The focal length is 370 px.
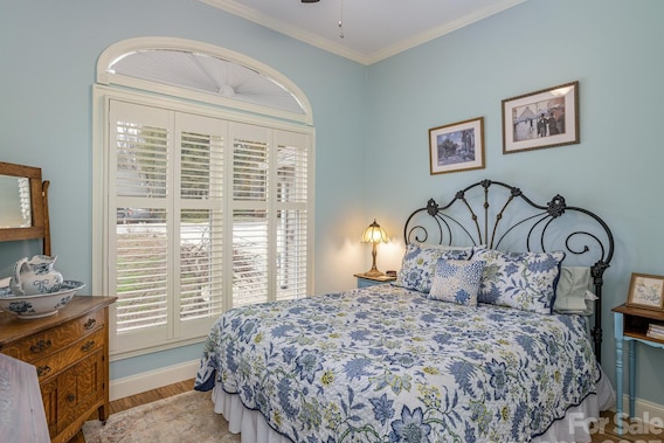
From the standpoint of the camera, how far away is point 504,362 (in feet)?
5.49

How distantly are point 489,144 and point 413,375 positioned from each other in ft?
8.22

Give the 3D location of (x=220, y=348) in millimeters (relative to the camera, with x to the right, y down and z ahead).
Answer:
(-698, 795, 2259)

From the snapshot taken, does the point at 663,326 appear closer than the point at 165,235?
Yes

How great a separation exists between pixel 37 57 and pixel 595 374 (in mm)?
4060

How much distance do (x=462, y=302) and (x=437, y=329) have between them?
623 millimetres

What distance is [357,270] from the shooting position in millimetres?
4342

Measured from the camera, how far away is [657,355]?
2.47 m

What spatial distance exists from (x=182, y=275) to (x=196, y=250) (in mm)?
225

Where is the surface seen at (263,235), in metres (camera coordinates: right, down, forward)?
(-0.64, 0.13, 3.42)

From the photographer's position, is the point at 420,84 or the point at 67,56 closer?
the point at 67,56

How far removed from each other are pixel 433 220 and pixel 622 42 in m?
1.88

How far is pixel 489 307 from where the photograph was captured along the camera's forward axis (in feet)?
8.30

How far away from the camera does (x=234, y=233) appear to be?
10.5ft

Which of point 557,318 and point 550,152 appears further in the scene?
point 550,152

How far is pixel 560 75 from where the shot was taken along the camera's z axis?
290cm

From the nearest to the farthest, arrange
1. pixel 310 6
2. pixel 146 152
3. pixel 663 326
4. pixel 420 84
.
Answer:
pixel 663 326 → pixel 146 152 → pixel 310 6 → pixel 420 84

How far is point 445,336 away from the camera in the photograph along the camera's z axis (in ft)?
6.27

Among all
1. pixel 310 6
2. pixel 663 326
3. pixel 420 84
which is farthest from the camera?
pixel 420 84

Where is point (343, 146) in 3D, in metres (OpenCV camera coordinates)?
(0.12, -0.83, 4.15)

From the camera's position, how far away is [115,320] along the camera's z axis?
261cm

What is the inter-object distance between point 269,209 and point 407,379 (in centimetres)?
233

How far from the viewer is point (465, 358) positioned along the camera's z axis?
160 cm
